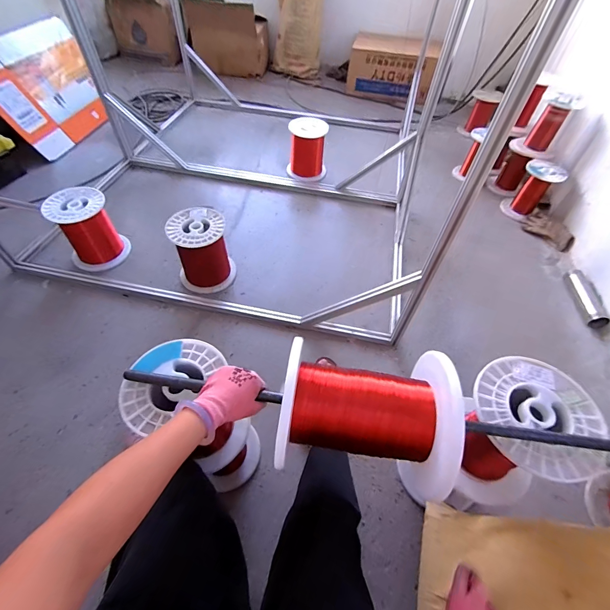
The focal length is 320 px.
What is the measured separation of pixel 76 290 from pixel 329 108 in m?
2.131

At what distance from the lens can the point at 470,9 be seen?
6.068 ft

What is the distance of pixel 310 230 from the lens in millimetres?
1480

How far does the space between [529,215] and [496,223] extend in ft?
0.575

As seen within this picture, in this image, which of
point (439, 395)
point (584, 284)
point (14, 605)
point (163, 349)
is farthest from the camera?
point (584, 284)

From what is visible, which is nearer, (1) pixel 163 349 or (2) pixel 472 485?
(1) pixel 163 349

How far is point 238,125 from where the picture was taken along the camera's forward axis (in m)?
2.046

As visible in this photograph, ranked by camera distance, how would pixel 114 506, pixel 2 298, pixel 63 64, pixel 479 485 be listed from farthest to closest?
pixel 63 64
pixel 2 298
pixel 479 485
pixel 114 506

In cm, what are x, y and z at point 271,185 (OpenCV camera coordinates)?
(-17.1, -60.1, 162.4)

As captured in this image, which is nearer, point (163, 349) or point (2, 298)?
point (163, 349)

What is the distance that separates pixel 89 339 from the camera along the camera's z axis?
1055 mm

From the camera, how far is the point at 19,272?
1167 millimetres

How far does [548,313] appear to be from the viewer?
1.179 m

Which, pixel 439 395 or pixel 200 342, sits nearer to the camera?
pixel 439 395

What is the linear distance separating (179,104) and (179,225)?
149.5cm

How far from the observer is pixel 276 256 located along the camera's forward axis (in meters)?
1.358

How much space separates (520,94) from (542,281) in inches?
39.60

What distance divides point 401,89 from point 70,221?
225.8 cm

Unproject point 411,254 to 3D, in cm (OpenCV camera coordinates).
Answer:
(45.2, -21.6, 136.8)

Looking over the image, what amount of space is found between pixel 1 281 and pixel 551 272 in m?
2.085

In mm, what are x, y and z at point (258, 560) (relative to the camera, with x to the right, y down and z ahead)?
(-105, 581, 734)

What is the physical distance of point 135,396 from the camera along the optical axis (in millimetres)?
517

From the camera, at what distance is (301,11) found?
2210 mm
